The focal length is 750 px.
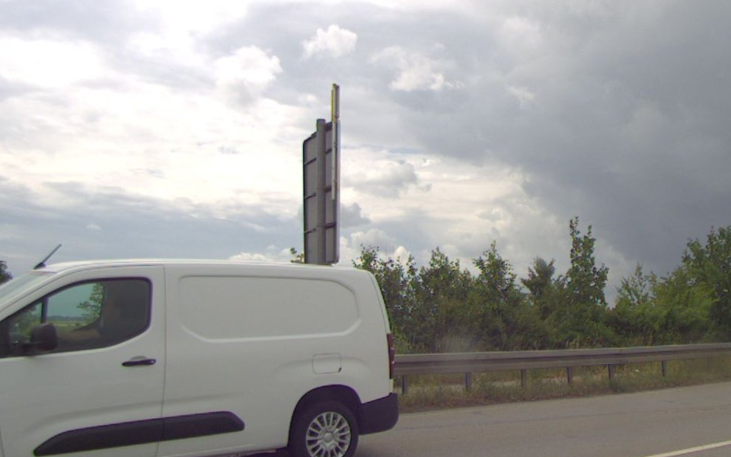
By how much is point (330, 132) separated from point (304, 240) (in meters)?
2.61

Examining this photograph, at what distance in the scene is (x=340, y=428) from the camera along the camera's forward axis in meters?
6.71

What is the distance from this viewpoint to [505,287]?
68.0 feet

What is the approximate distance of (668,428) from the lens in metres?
9.06

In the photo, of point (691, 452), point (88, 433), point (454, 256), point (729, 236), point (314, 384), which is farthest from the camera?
point (729, 236)

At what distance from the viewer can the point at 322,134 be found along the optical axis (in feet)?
52.5

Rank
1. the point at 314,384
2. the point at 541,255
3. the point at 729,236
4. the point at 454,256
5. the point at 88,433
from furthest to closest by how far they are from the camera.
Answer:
the point at 729,236
the point at 541,255
the point at 454,256
the point at 314,384
the point at 88,433

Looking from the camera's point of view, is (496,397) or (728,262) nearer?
(496,397)

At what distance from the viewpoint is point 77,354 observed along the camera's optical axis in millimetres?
5610

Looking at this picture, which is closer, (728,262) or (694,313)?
(694,313)

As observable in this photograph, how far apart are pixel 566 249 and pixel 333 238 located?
10910 mm

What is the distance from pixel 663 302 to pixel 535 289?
14.6 feet

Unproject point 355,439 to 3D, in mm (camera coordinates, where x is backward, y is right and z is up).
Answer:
(-6727, -87, -1834)

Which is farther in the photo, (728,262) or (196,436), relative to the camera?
(728,262)

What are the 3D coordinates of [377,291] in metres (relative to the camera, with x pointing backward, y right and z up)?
(-7.13, 0.12, -0.57)

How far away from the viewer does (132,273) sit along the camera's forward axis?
642 centimetres

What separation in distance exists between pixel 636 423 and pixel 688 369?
7.62 metres

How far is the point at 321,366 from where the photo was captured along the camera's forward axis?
6.62 m

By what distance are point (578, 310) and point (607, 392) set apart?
932 centimetres

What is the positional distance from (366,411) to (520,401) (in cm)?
513

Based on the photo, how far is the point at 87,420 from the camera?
222 inches

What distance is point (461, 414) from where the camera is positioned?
994 cm

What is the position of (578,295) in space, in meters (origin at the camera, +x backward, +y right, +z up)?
(-22.99, 6.71, -2.02)
